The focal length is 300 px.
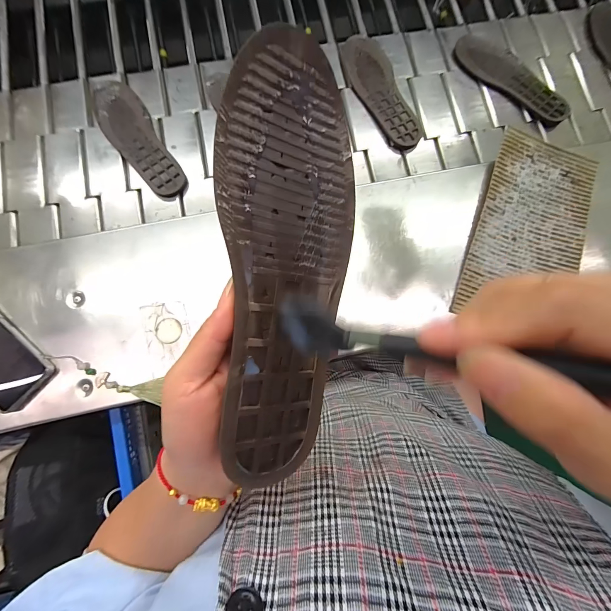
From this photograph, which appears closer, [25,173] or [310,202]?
[310,202]

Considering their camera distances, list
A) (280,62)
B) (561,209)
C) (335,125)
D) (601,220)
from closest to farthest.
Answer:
1. (280,62)
2. (335,125)
3. (561,209)
4. (601,220)

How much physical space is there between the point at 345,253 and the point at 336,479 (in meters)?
0.159

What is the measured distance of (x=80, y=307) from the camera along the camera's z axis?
41.7 cm

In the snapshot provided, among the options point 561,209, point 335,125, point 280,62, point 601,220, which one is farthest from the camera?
point 601,220

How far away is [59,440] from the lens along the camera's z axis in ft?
1.461

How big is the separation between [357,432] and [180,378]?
0.174m

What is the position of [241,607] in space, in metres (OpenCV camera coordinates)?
(-0.033, 0.157, 0.155)

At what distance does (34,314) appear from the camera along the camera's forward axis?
1.345 feet

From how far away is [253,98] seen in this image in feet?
0.463

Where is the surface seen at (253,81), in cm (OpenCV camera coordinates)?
(-2.4, -10.4, 13.9)

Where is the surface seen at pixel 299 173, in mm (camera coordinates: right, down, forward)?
(-3, -71, 161)

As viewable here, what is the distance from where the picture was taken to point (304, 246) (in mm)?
166

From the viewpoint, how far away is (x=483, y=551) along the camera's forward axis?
171mm

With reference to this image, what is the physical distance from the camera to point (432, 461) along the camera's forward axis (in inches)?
8.65

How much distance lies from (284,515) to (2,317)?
46.2 centimetres

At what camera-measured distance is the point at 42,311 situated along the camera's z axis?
409 millimetres

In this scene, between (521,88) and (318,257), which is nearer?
(318,257)

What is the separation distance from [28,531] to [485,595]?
0.546 metres

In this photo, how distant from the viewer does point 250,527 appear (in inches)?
7.69

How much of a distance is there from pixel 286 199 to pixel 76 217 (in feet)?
1.616

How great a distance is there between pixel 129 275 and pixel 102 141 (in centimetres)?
26.2

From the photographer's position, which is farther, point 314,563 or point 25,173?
point 25,173
